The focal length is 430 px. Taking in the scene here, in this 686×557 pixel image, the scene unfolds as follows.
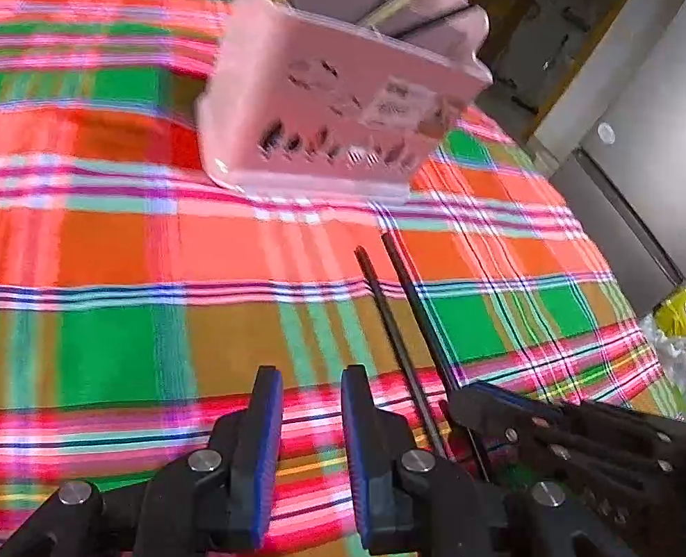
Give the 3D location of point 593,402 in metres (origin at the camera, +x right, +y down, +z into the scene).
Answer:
(0.137, 0.068, 0.198)

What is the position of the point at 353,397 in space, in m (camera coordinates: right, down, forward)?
(0.003, 0.030, 0.105)

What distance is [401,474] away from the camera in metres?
0.077

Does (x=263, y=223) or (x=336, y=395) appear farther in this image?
(x=263, y=223)

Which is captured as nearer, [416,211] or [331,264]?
[331,264]

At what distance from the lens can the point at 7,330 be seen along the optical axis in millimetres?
131

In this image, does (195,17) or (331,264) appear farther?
(195,17)

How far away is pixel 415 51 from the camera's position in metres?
0.196

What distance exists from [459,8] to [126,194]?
199 millimetres

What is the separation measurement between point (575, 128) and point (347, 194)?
2.988 meters

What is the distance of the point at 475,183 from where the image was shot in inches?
14.33

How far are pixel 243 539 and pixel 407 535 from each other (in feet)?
0.099

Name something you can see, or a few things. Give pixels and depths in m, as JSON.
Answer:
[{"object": "basket", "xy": [342, 109], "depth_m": 0.218}]

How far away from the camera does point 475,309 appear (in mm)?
260

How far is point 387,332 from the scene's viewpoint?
21.8cm

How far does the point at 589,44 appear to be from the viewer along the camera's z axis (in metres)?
2.293

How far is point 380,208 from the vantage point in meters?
0.281

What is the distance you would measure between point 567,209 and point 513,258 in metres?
0.165
